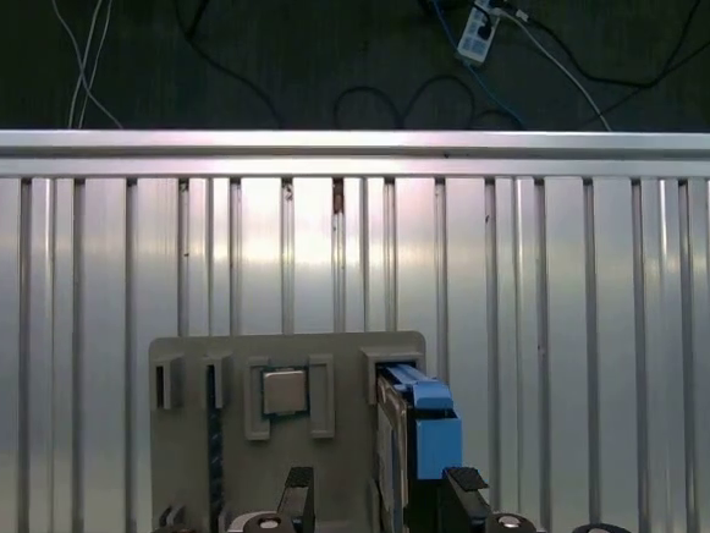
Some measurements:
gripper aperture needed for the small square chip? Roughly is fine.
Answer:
0.03 m.
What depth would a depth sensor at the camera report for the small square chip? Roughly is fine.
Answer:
0.35 m.
